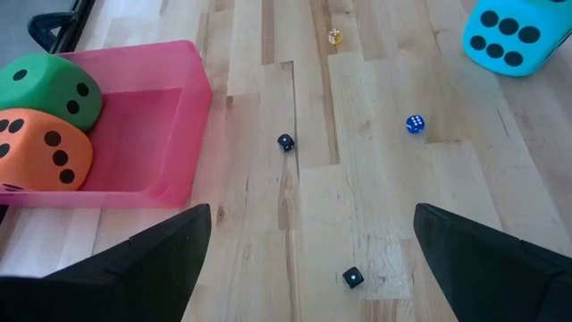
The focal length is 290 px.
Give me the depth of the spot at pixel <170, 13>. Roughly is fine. approximately 47 centimeters
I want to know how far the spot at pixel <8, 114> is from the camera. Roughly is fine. approximately 30 centimeters
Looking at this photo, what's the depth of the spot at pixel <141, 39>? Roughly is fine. approximately 45 centimeters
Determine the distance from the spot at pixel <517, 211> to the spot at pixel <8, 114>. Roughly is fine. approximately 50 centimeters
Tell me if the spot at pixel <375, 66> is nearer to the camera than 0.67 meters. yes
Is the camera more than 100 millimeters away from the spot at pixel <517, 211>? yes
